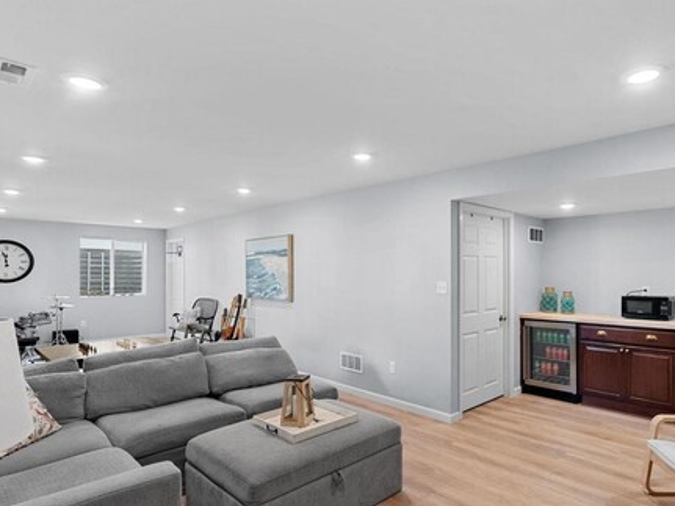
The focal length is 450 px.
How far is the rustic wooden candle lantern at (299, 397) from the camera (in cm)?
263.1
